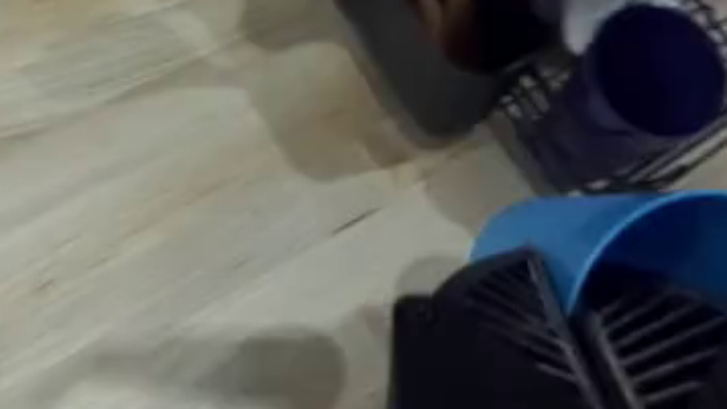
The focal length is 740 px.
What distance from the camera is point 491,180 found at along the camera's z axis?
47.4 cm

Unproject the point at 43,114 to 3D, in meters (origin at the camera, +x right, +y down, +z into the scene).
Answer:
(-0.187, -0.052, 0.439)

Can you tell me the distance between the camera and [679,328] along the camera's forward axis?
0.165 metres

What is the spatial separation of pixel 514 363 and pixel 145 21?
15.59 inches

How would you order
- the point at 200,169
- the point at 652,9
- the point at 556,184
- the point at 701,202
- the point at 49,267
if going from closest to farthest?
the point at 701,202 → the point at 652,9 → the point at 49,267 → the point at 200,169 → the point at 556,184

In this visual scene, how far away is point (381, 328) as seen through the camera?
430 mm

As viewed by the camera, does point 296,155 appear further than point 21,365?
Yes

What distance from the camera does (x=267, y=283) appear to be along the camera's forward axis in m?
0.428

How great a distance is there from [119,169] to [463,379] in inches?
13.50

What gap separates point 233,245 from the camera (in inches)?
17.01

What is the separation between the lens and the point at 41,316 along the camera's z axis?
402mm

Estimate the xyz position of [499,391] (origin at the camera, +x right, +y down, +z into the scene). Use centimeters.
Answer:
(2.5, 3.4, 13.3)

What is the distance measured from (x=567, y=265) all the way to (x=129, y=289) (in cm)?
29.6

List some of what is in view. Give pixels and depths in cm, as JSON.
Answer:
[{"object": "cup", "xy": [670, 241], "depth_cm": 20.9}]

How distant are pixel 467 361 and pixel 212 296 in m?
0.297

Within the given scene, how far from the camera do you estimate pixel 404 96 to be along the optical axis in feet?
1.406

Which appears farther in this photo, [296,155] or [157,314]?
[296,155]

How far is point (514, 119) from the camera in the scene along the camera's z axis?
1.601 feet
